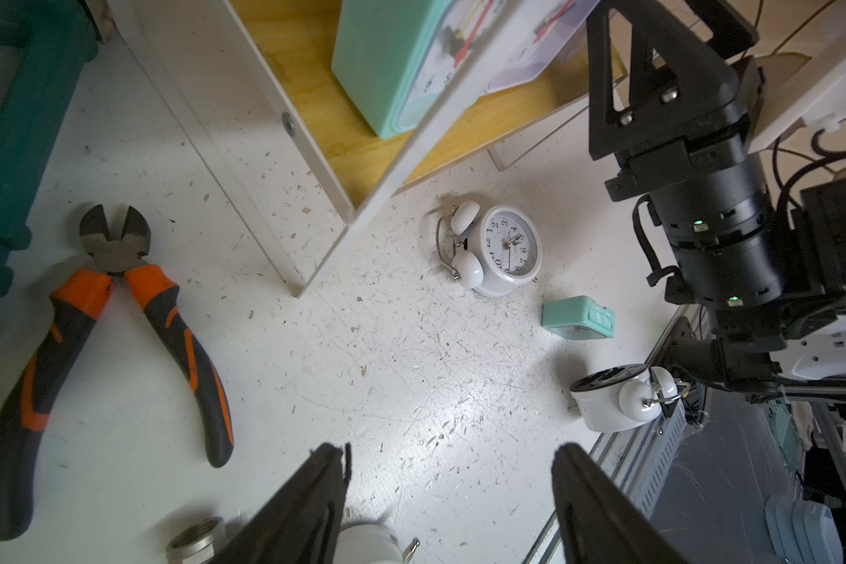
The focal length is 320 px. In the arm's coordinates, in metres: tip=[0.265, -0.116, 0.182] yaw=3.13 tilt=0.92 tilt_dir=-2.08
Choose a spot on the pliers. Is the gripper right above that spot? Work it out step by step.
Pliers: at (80, 299)
Spot straight below the gripper: (326, 417)
Offset right in the image: about -0.136 m
Offset up in the image: about 0.061 m
Image right, in the arm's axes = (cos(yaw), sin(yaw)) = (cos(3.13), sin(3.13)) = (-1.000, 0.012)
Image up, in the arm's axes = (-sin(yaw), cos(yaw)) = (-0.012, -1.000)
Move = offset right * image right + offset up * image up = -0.136 * (-1.000, 0.012) + 0.061 * (-0.012, -1.000) = (0.135, -0.063) m
New position = tip + move = (0.265, -0.116) + (0.135, -0.063) = (0.400, -0.179) m
Length of the move = sqrt(0.135^2 + (-0.063)^2) = 0.149 m
Lined up (within 0.02 m)? 0.149 >= 0.02, so no
